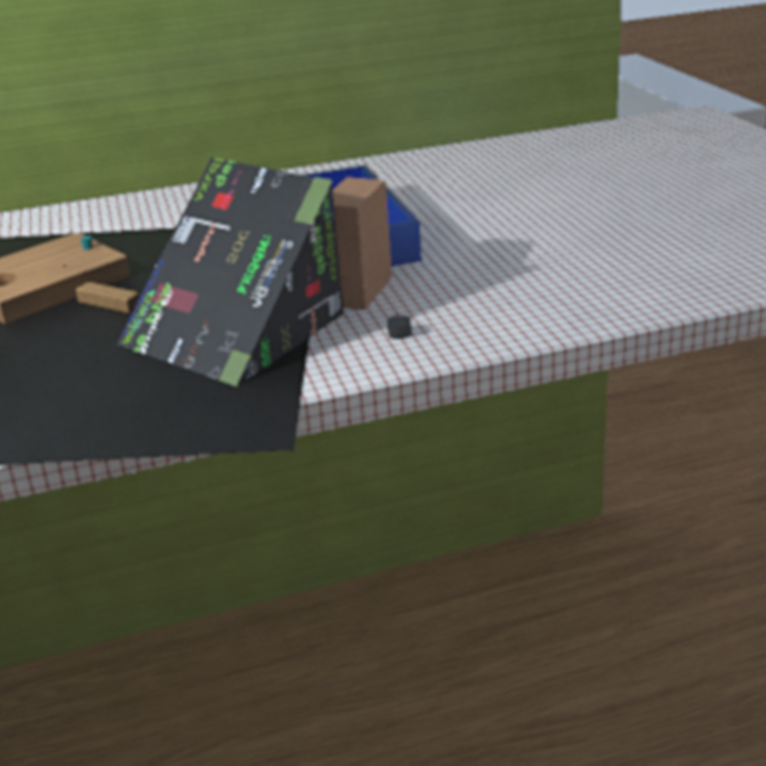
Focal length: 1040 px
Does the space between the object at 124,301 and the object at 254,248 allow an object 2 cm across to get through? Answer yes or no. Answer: Yes
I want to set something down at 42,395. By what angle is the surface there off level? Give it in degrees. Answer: 0
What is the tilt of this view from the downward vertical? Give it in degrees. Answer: 59
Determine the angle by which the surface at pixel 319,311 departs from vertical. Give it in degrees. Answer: 0
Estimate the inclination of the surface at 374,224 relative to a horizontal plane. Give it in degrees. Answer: 90
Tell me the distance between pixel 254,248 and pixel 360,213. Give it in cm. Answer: 9
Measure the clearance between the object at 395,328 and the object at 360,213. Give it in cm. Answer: 4
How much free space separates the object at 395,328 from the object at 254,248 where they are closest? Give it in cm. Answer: 5
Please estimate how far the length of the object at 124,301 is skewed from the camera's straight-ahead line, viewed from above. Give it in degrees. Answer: 59
